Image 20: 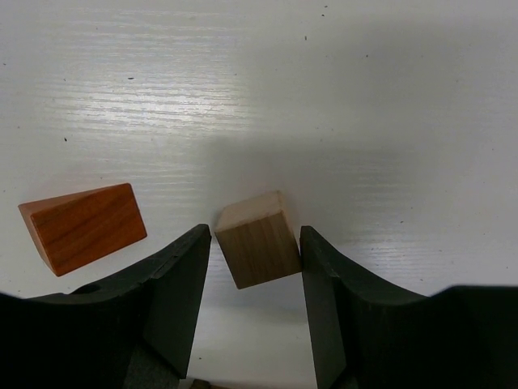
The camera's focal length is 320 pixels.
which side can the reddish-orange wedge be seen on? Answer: Left
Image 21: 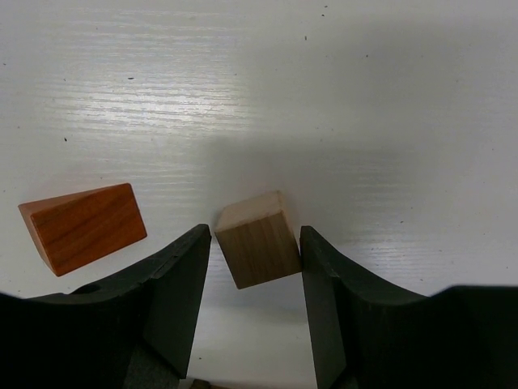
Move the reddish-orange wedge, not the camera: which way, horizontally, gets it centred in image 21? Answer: Right
